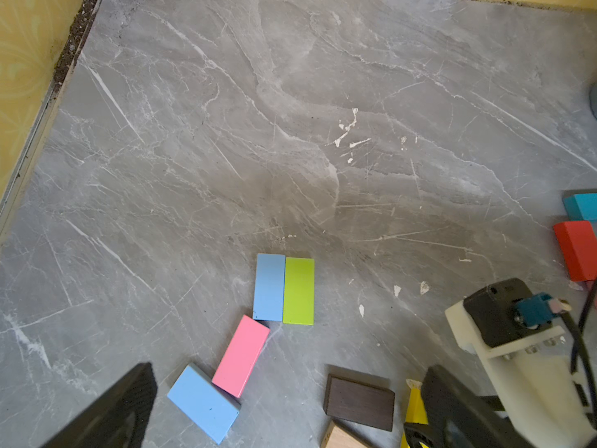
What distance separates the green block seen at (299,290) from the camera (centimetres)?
27.2 centimetres
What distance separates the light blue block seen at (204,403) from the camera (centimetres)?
24.1 centimetres
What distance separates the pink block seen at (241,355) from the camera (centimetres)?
25.3 centimetres
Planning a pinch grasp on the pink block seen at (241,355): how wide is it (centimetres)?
2.9 centimetres
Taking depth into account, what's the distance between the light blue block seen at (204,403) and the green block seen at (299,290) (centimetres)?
12.4 centimetres
